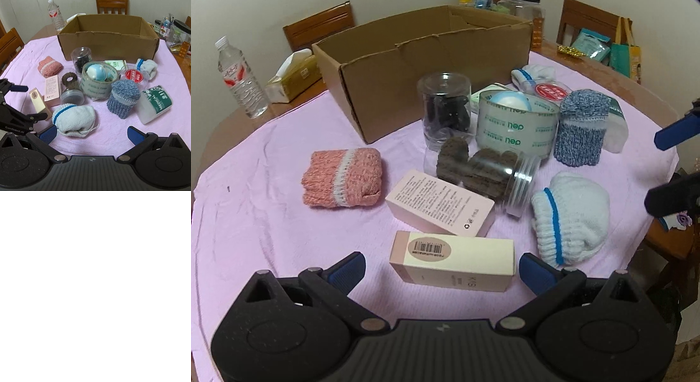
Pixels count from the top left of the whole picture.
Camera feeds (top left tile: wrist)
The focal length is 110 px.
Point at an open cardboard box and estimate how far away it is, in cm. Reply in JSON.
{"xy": [108, 42], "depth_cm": 26.6}
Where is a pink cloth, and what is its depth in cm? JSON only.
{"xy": [110, 132], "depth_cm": 21.4}
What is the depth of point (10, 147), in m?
0.06
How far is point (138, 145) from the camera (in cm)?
6.9
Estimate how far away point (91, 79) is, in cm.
21.1
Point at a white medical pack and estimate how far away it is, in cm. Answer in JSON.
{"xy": [154, 102], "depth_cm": 19.4}
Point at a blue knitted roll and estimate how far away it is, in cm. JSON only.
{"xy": [123, 96], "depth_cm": 18.5}
